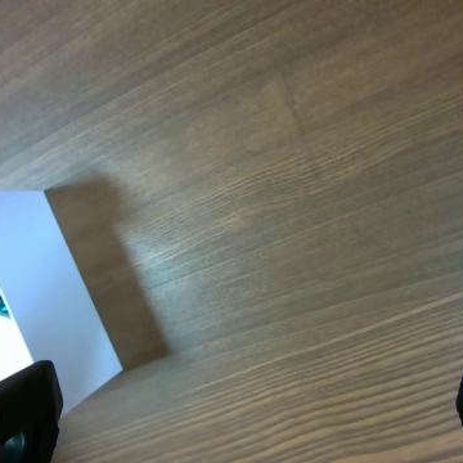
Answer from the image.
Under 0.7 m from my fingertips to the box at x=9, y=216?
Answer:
yes
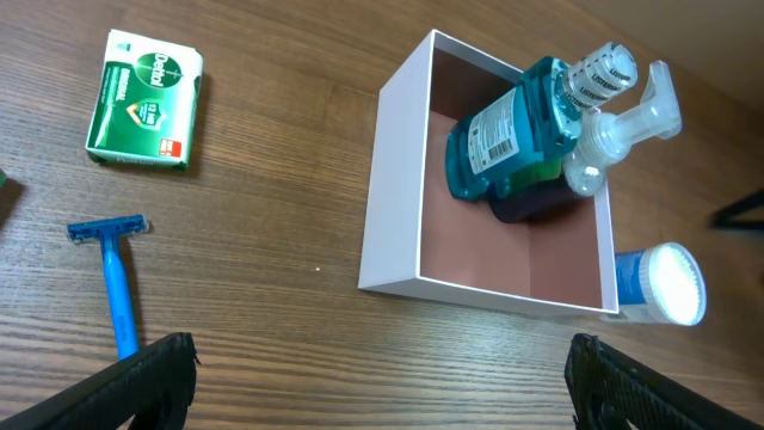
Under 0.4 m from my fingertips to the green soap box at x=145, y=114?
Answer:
yes
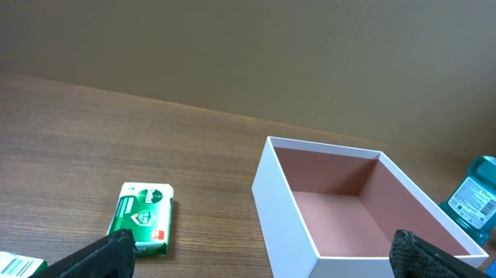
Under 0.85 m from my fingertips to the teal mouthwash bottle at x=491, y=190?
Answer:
yes
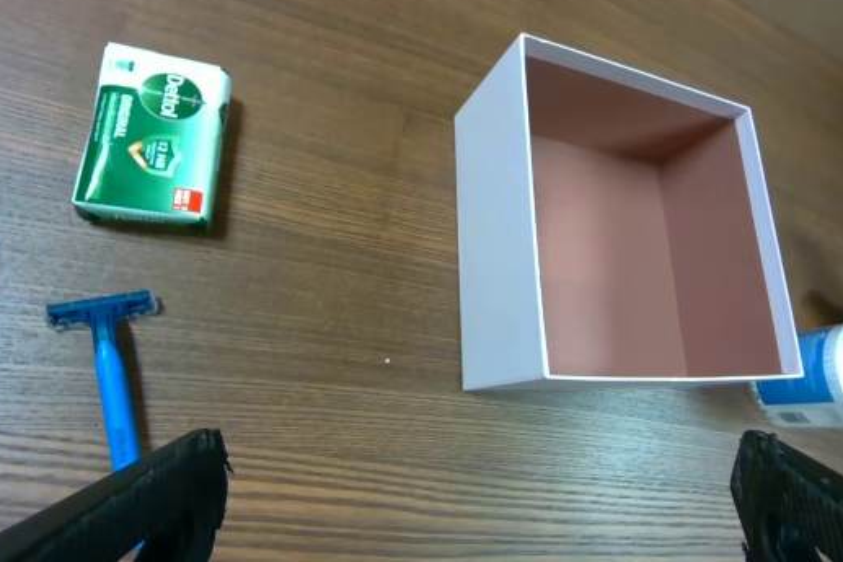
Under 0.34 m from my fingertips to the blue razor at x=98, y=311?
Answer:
yes
